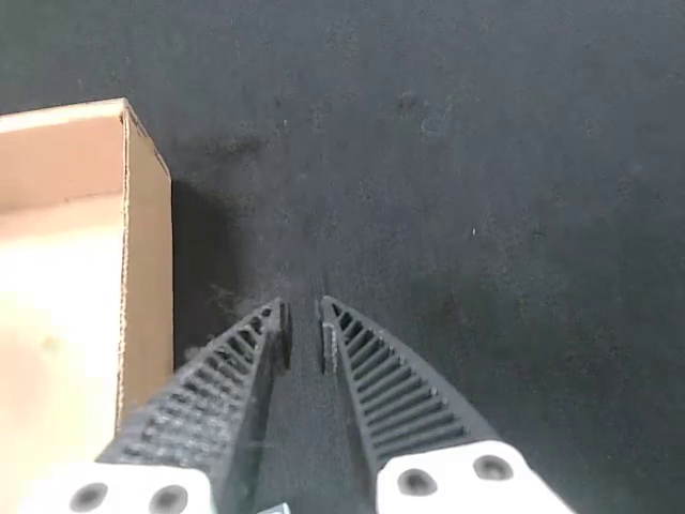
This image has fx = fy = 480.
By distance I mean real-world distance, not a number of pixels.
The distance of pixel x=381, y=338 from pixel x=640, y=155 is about 184mm.
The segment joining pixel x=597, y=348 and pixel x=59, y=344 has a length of 222mm.
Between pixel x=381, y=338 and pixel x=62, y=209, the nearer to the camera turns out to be pixel x=381, y=338.
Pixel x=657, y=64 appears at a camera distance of 249mm.
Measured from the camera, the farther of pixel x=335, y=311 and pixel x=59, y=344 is pixel x=59, y=344.
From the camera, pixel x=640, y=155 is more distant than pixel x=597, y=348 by 37mm.
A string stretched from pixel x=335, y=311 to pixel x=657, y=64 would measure 235mm.
